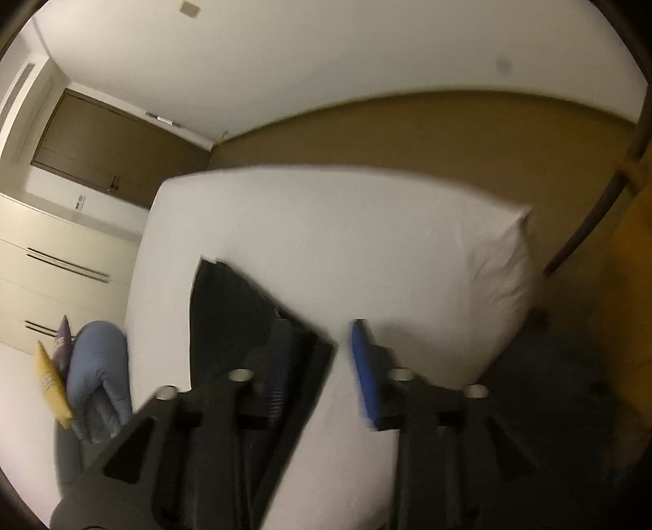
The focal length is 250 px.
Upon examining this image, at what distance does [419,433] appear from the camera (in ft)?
0.183

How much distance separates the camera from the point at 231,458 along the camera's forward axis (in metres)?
0.046

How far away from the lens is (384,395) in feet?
0.257

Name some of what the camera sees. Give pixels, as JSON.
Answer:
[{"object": "dark fabric", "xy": [228, 310]}, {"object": "blue garment", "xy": [98, 375]}]

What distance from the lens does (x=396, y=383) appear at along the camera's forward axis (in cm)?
8.2

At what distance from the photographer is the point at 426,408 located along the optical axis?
67mm

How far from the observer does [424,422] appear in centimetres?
6.0
